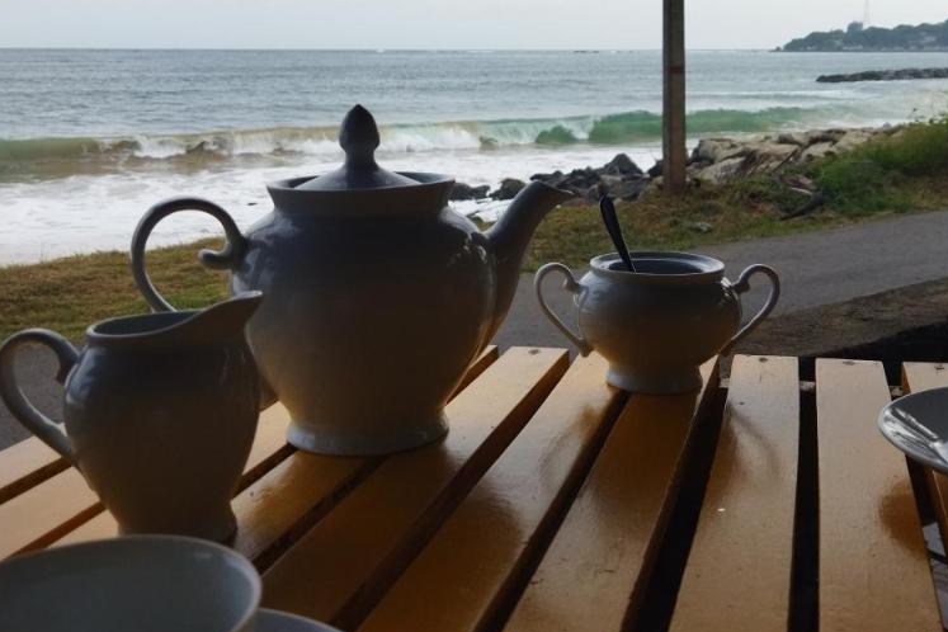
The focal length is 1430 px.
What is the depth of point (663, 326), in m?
0.78
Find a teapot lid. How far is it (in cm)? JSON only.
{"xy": [358, 159], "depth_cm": 70.4}
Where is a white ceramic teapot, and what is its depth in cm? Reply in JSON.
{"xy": [363, 292], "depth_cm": 65.7}
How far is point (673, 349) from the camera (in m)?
0.78
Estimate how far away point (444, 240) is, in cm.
68.3
